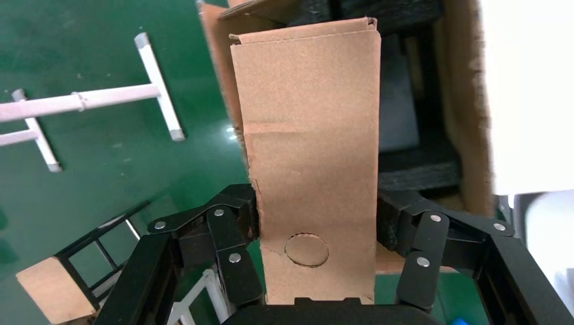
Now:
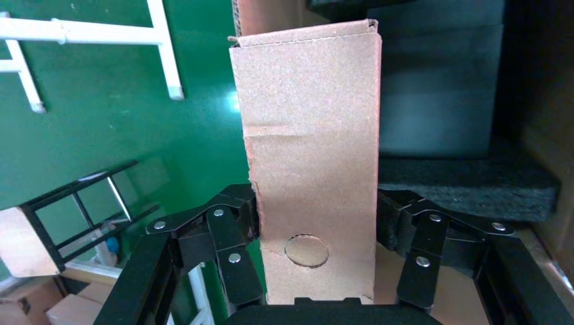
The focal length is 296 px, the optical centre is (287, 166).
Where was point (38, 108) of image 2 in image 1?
[55, 168]
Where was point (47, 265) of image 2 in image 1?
[82, 307]
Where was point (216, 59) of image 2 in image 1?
[209, 100]
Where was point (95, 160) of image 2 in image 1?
[110, 207]
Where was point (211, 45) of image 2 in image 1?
[202, 89]
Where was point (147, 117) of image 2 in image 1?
[154, 160]
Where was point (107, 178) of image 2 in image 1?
[125, 221]
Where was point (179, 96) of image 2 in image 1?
[181, 137]
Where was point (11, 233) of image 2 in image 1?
[49, 282]
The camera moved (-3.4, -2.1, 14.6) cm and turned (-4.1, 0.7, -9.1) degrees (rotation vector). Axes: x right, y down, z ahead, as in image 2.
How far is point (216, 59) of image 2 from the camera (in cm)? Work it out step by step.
In image 1: (209, 100)
Lens distortion: small
With the camera's turn undone = (209, 100) rotated by (4.1, -0.7, 9.1) degrees = (217, 65)
Shift in y = 65 - 59 = 6 px, too small to triangulate
Estimated depth ≈ 139.0 cm
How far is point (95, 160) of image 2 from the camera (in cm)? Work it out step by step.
In image 1: (110, 207)
Lens distortion: small
With the camera's turn undone = (110, 207) rotated by (4.1, -0.7, 9.1) degrees = (103, 157)
Shift in x = 103 - 95 = 8 px, too small to triangulate
Estimated depth ≈ 191.1 cm
